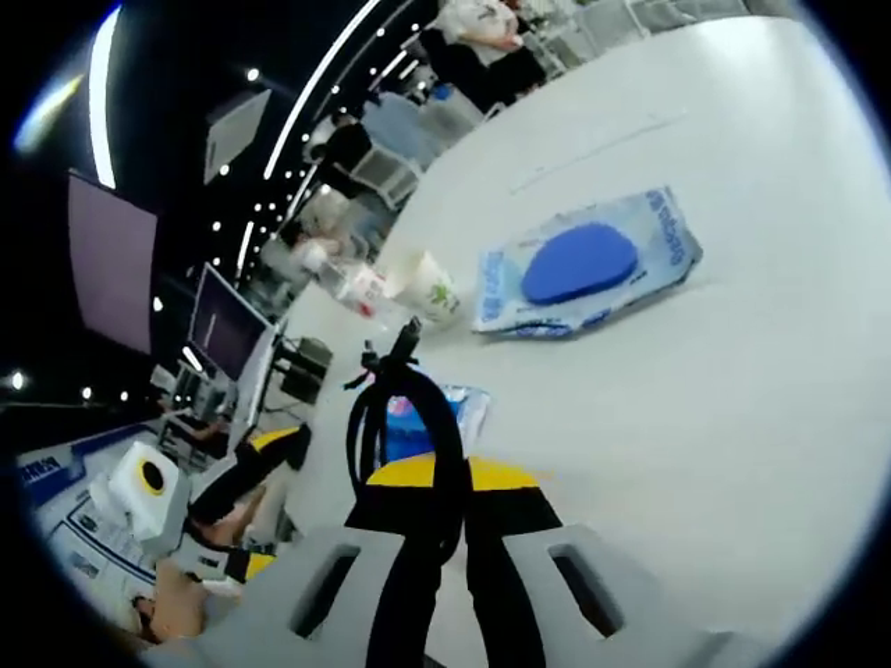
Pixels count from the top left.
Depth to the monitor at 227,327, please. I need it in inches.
23.4 inches

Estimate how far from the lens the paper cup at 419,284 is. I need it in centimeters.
30.2 centimeters

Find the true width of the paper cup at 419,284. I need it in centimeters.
5.5 centimeters

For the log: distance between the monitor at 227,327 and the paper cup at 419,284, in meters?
0.612 meters

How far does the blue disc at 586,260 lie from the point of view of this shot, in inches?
8.9 inches

